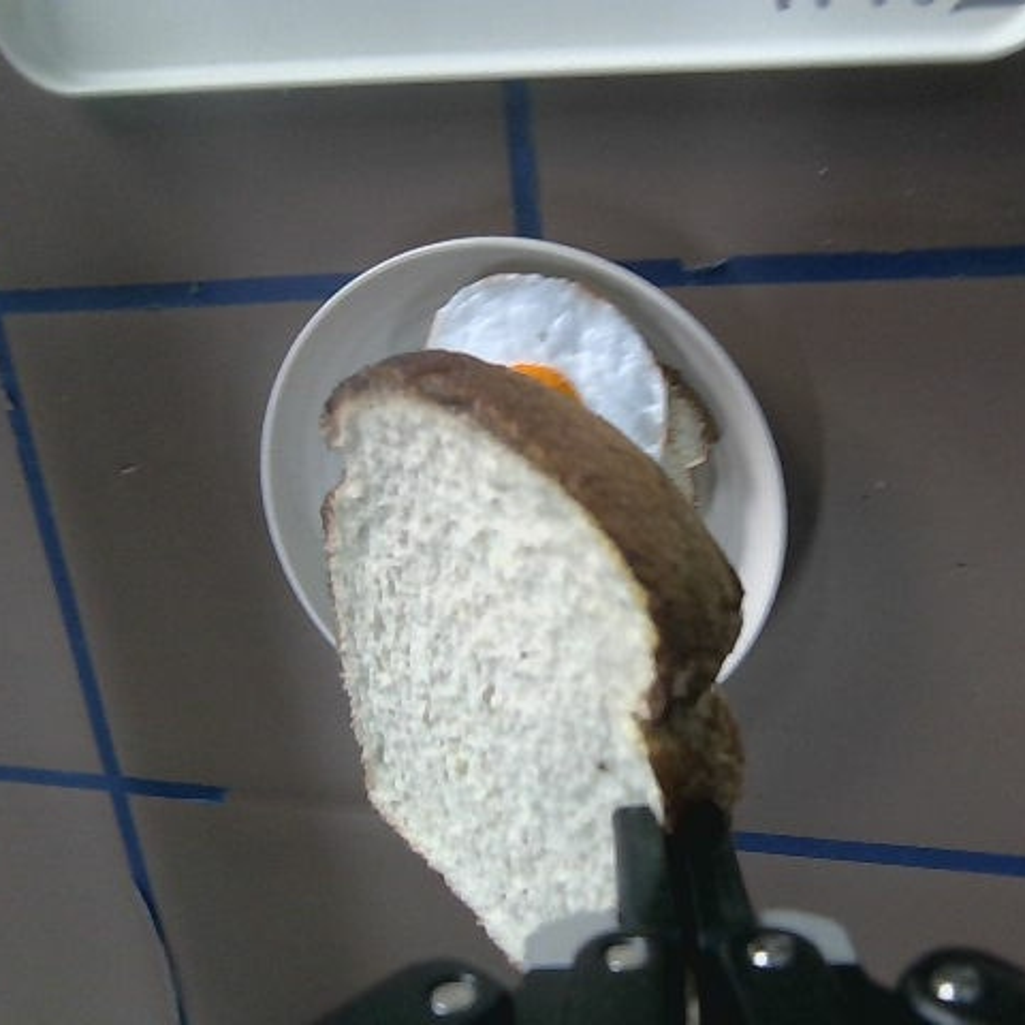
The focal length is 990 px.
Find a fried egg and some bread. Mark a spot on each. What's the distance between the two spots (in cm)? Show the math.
Fried egg: at (541, 325), depth ≈ 33.9 cm
Bread: at (537, 598), depth ≈ 15.2 cm
Gap in the image plane ≈ 7.8 cm
Depth gap = 33.9 - 15.2 = 18.7 cm
Distance = √(gap in the image plane² + depth gap²) = √(7.8² + 18.7²) = 20.3 cm
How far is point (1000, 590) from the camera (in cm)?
35.9
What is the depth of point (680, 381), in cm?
34.6
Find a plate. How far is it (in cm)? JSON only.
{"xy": [374, 319], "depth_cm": 36.0}
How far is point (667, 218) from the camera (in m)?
0.342
